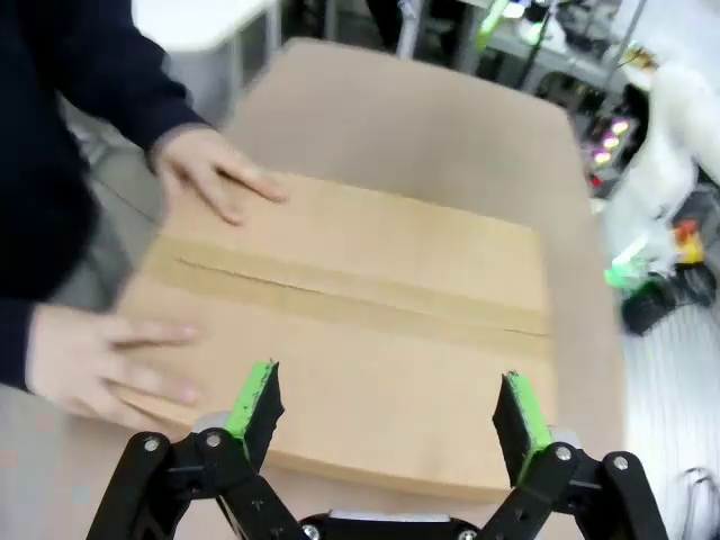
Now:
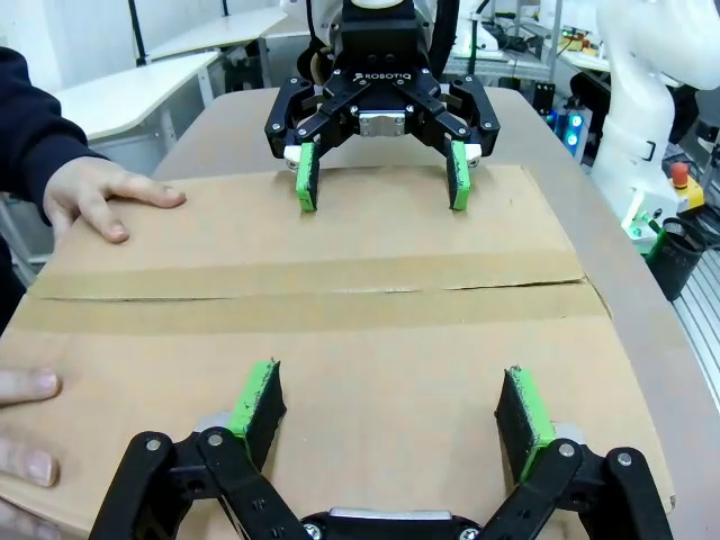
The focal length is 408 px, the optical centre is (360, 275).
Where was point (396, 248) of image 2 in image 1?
[433, 286]
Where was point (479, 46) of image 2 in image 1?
[547, 37]
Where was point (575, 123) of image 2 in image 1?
[617, 129]
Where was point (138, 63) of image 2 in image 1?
out of view
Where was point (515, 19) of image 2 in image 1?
[590, 13]
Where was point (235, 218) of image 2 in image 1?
[325, 228]
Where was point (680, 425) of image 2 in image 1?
[590, 444]
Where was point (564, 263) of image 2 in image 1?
[534, 325]
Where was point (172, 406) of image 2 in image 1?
[284, 367]
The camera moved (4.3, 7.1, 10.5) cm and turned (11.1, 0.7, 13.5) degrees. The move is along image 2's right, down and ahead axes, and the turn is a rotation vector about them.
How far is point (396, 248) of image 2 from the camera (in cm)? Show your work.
In image 1: (433, 286)
Lens distortion: small
Without the rotation = (433, 286) rotated by (-11.1, -0.7, -13.5) degrees = (439, 348)
Shift in y = 348 - 248 = 100 px
Pixels from centre = 348 - 275 = 73 px
Depth = (focal length * move down - pixels from centre * move ahead) / shift = (408 * 7.1 - 73 * 10.5) / 100 = (2896.8 - 766.5) / 100 = 2130.3 / 100 = 21.3 cm
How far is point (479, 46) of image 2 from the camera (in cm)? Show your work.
In image 1: (547, 37)
Lens distortion: too large to triangulate
Depth: about 133.3 cm
